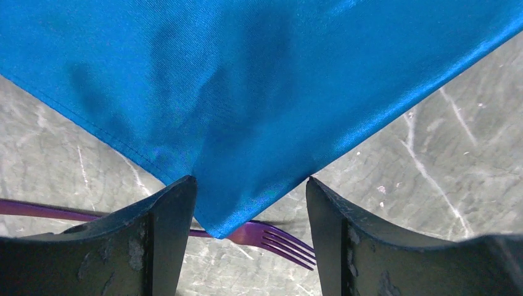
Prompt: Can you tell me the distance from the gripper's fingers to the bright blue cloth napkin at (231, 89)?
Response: 5.2 centimeters.

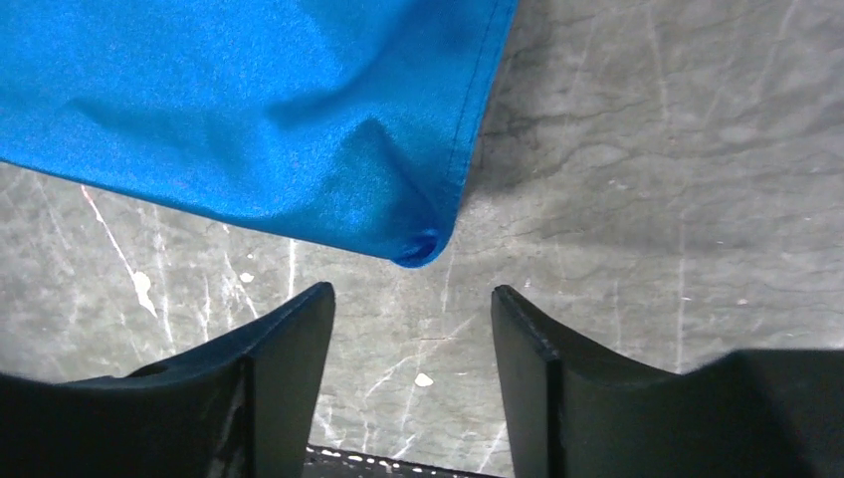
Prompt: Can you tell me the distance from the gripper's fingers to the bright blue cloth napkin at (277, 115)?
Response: 8.1 centimeters.

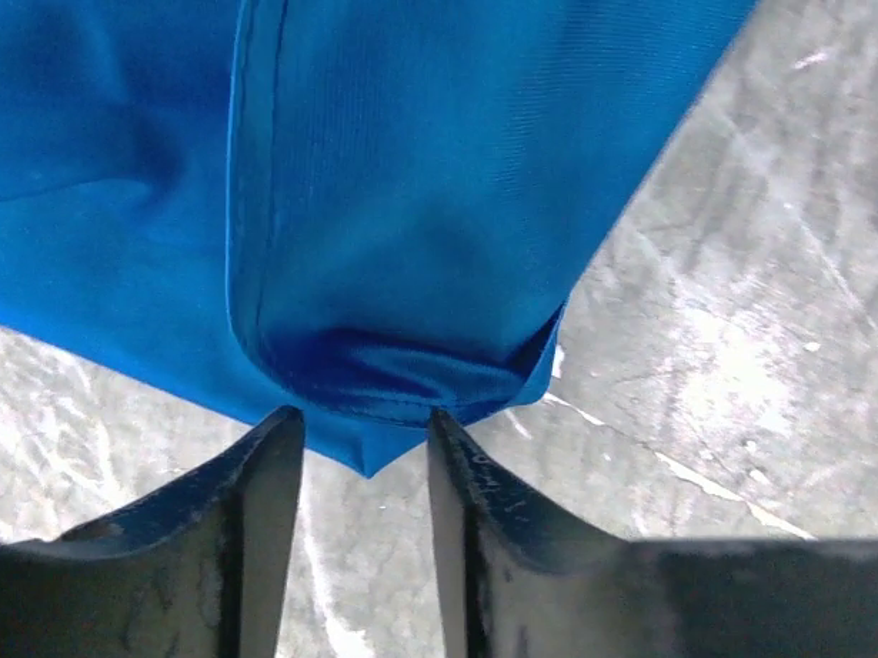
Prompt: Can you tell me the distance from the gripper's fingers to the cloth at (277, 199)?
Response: 5.5 centimeters.

